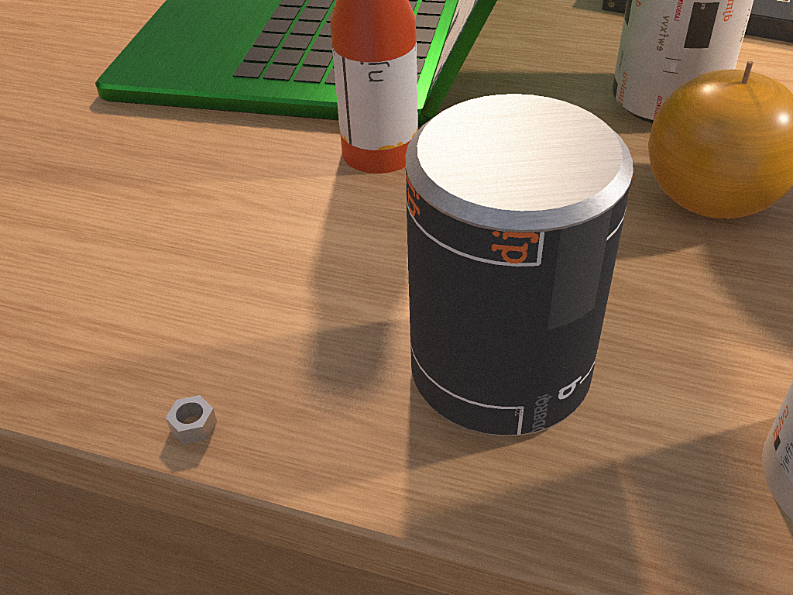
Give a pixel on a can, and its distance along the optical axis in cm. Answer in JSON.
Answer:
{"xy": [511, 258], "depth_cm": 25.9}

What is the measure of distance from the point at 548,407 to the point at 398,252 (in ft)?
0.409

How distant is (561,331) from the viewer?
285 mm

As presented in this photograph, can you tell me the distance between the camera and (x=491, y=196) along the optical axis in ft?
0.840

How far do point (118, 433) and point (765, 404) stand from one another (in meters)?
0.256

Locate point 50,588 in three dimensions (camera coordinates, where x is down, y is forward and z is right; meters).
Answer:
(0.348, 1.011, -0.414)

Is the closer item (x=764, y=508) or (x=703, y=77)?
(x=764, y=508)

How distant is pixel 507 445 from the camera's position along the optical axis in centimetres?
32.4

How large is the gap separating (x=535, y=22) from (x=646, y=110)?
0.138 m

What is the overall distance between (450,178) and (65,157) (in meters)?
0.294

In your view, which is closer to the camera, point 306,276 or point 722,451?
point 722,451

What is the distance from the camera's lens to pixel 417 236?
11.02 inches

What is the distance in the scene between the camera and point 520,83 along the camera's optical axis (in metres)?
0.514

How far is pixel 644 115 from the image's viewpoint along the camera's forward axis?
0.471 metres

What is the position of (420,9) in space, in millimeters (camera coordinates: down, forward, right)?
(-191, 560, 16)

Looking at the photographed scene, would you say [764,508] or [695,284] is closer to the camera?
[764,508]

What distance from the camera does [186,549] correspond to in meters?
1.042

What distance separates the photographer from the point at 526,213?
0.822ft
